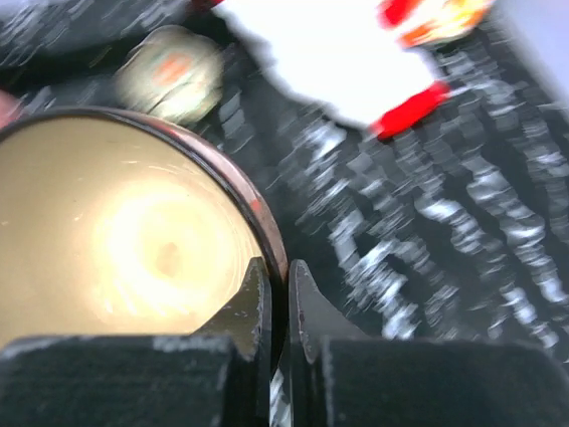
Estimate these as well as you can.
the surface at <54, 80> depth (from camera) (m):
0.437
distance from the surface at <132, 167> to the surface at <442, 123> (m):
0.363
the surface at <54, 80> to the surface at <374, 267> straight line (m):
0.400
